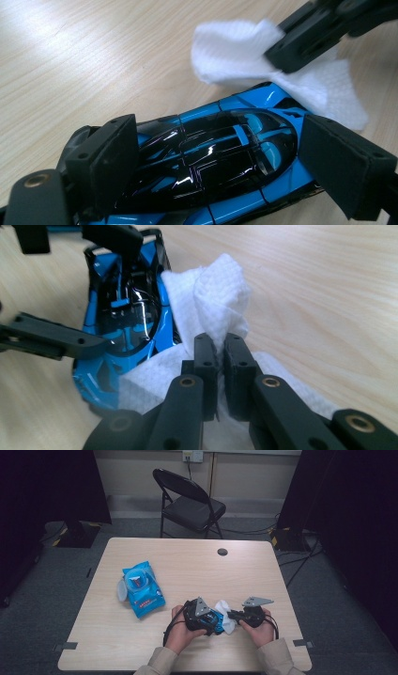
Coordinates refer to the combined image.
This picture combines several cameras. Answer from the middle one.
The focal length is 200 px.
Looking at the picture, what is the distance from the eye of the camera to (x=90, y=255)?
16.4 cm

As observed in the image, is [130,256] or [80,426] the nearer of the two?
[80,426]

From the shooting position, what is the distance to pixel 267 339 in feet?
0.443

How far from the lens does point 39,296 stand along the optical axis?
0.663ft

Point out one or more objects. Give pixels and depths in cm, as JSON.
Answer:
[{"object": "car", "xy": [127, 319], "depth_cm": 12.9}, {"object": "bunched white wipe", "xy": [221, 290], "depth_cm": 8.7}]

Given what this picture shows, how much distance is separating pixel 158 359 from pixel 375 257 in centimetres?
18.6

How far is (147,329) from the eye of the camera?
0.406 ft

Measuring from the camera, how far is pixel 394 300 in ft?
0.446

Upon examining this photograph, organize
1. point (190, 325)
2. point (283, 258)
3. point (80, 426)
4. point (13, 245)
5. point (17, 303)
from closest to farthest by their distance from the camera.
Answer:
point (190, 325)
point (80, 426)
point (283, 258)
point (17, 303)
point (13, 245)

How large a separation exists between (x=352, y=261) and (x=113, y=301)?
18.4cm

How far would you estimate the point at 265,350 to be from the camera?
131 mm

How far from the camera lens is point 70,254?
23.7 cm

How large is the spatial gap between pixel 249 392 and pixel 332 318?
0.103 m

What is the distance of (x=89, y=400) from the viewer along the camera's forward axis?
0.109m

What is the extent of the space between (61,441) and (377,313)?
0.698 ft

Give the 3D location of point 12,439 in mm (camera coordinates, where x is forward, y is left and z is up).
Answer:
(125, 114, -63)

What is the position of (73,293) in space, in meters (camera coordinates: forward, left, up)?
(0.196, 0.121, 0.043)

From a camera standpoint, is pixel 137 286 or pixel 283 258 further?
pixel 283 258
